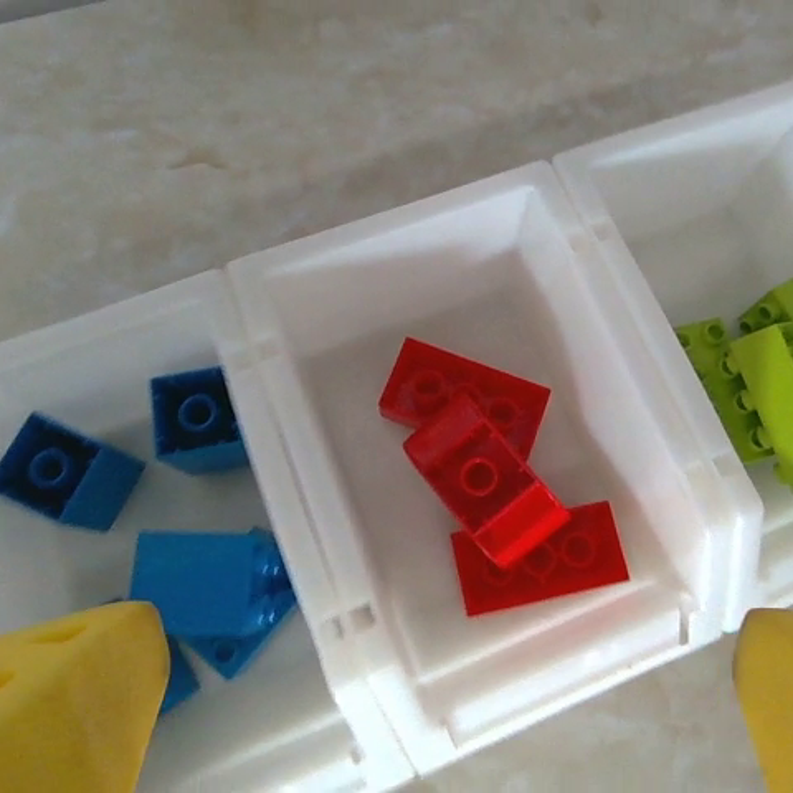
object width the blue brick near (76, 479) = 3.1 centimetres.
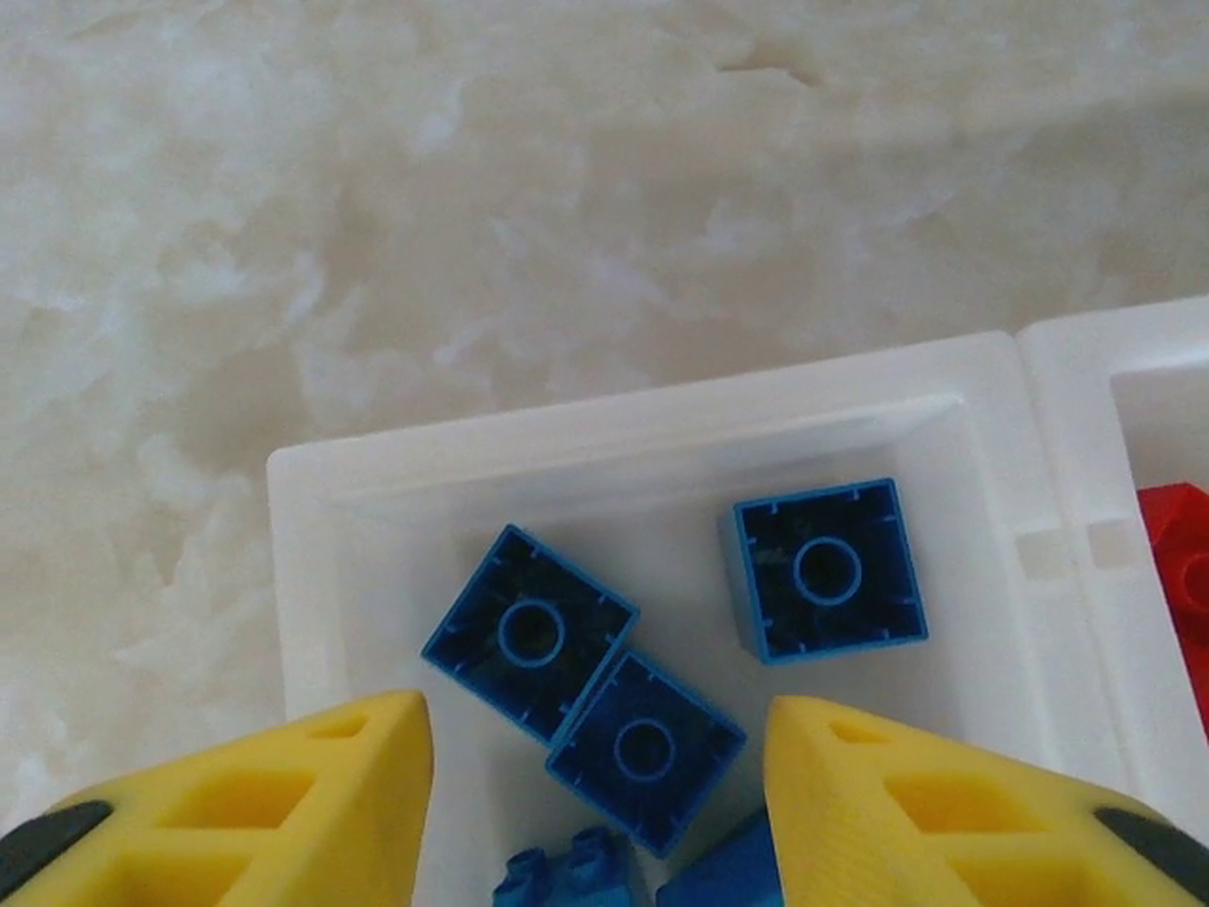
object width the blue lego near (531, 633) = 3.1 centimetres.
